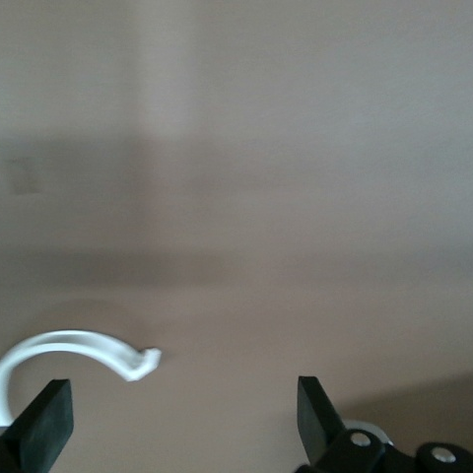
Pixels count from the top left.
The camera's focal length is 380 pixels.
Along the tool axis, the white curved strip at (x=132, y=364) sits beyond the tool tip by 181 millimeters.
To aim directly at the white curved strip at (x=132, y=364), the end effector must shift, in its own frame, down.
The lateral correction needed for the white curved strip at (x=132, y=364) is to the left.
